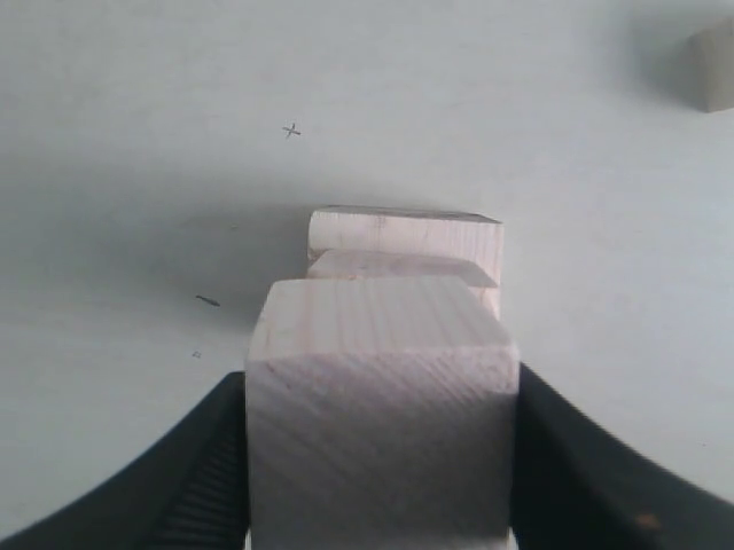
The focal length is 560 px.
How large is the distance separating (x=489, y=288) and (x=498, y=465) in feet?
0.248

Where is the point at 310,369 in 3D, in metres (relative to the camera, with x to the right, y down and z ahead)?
(-0.010, 0.020, 0.098)

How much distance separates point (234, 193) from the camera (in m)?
0.311

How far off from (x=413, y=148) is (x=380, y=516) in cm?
22.7

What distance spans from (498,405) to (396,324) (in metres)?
0.024

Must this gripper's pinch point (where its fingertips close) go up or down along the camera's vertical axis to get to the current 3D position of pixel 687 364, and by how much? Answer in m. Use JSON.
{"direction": "down", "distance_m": 0.027}

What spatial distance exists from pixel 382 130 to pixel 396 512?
0.230 metres

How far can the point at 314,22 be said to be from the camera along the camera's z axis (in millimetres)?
298

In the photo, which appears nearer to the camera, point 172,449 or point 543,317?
point 172,449

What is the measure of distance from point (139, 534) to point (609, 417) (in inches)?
11.81

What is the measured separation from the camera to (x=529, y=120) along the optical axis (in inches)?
11.69

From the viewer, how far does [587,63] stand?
0.292 meters

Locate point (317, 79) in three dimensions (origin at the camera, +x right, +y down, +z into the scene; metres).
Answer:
(-0.026, -0.092, 0.302)

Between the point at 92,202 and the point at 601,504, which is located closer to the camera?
the point at 601,504

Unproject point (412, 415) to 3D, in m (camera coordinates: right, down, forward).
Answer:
(0.008, 0.029, 0.099)

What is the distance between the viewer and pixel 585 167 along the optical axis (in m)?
0.298

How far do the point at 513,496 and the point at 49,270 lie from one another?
0.321m

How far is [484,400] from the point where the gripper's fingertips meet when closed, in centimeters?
2.9

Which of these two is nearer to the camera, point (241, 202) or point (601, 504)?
point (601, 504)

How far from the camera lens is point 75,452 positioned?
335 mm

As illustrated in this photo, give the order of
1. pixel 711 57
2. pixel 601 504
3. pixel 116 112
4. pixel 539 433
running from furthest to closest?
pixel 116 112, pixel 711 57, pixel 539 433, pixel 601 504

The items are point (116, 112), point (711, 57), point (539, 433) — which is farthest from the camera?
point (116, 112)

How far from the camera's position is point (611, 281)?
0.998 ft

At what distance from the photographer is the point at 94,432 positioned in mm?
333

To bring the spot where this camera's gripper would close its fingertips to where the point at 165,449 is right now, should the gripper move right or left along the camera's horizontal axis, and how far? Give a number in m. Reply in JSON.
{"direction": "left", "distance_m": 0.032}

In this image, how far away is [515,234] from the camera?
304mm

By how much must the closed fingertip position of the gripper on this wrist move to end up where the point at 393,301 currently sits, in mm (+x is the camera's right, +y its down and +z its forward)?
(5, -23, 6)
